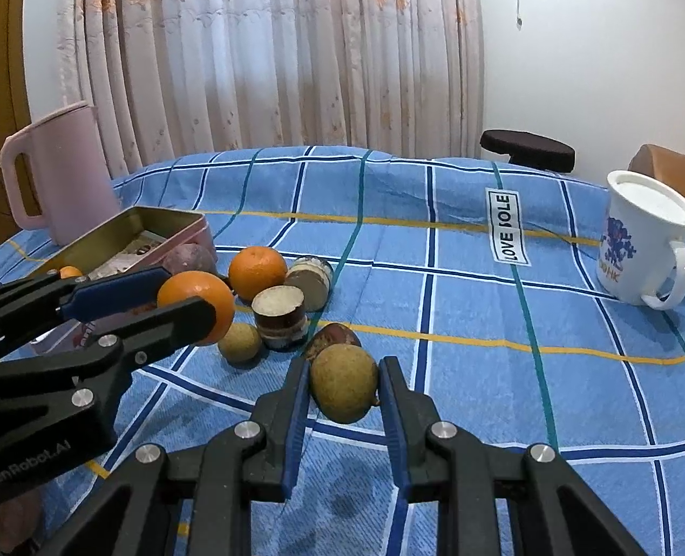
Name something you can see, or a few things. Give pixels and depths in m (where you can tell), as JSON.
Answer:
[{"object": "dark brown fruit", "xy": [333, 338]}, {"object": "tan round fruit", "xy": [344, 382], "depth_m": 0.105}, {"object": "white mug", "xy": [648, 244]}, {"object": "pink jug", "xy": [60, 169]}, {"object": "small tan fruit", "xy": [239, 342], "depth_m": 0.193}]

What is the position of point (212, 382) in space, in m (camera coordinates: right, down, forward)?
(-0.081, 0.064, 0.187)

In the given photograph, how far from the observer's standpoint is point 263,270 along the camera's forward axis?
0.793 ft

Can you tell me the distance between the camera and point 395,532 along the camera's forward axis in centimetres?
11.0

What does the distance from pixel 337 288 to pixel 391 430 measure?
178 mm

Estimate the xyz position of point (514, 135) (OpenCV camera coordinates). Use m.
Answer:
(1.103, -0.919, 1.777)

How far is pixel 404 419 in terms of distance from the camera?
0.272 ft

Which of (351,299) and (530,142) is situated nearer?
(351,299)

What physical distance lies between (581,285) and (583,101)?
2260 mm

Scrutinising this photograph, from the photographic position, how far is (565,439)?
0.13 metres

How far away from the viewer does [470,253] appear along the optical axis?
292mm

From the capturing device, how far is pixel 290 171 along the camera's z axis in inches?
15.43

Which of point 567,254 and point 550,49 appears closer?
point 567,254

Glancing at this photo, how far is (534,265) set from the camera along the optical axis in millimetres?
271

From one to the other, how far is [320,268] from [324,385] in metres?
0.14

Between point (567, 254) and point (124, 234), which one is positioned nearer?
point (567, 254)

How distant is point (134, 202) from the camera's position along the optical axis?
475 millimetres

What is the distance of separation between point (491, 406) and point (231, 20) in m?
1.38
